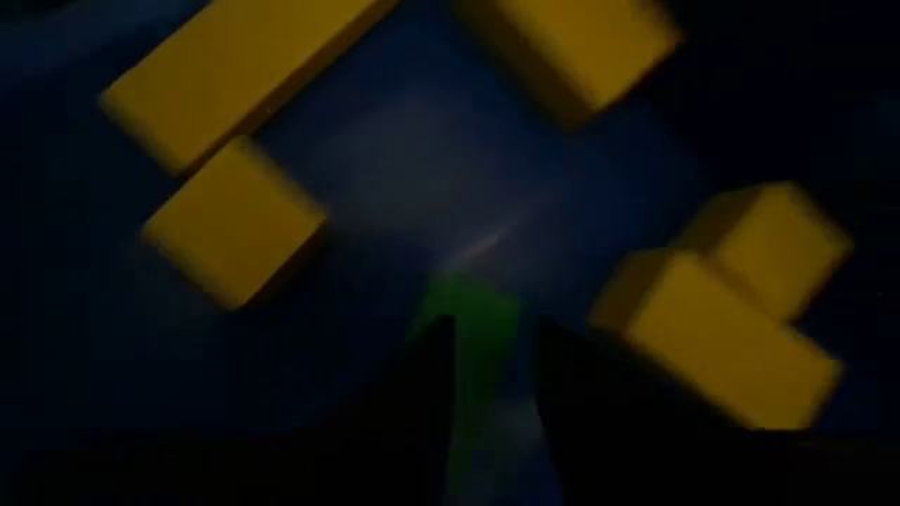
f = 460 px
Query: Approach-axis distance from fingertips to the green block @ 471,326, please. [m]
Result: 0.030
